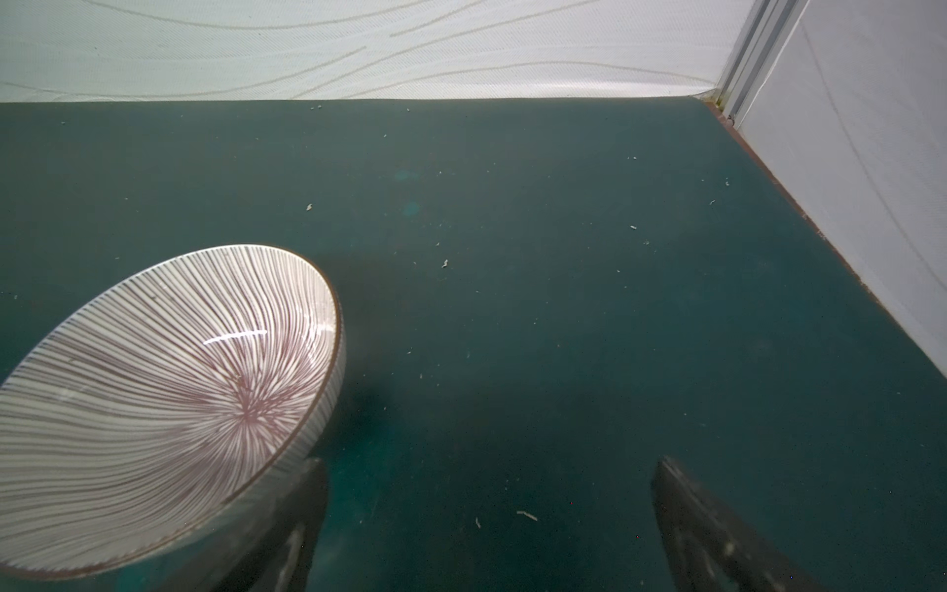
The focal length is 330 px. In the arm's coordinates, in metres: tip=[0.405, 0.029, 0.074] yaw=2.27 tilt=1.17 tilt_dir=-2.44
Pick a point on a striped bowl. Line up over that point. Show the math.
Striped bowl: pixel (169, 401)
Where the gripper would land: (487, 515)
Offset right in the picture ≈ -0.139 m
Offset up in the picture ≈ 0.034 m
Picture right, in the arm's axes = (cos(yaw), sin(yaw)) = (cos(2.27), sin(2.27)) = (-0.644, 0.765)
Picture up, in the arm's axes = (-sin(yaw), cos(yaw)) = (-0.765, -0.644)
Move = offset right · picture right + offset up · picture up = -0.139 · (-0.644, 0.765) + 0.034 · (-0.765, -0.644) = (0.064, -0.128) m
Goal = tip + move = (0.405, 0.029) + (0.064, -0.128) = (0.469, -0.099) m
Distance to move = √(0.064² + (-0.128)²) = 0.143 m
Lined up before moving (within 0.02 m)? 0.143 ≥ 0.02, so no
